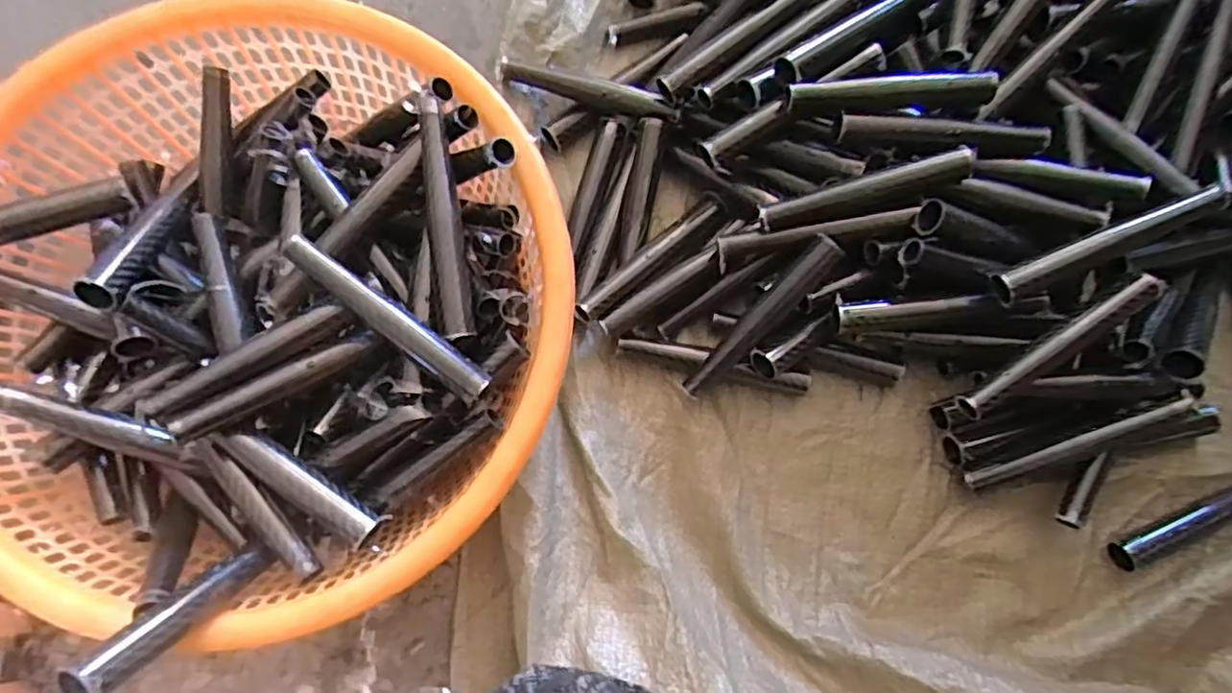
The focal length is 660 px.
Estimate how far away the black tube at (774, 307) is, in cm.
47.9
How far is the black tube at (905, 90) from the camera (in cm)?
47.3
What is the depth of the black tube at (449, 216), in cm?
42.8
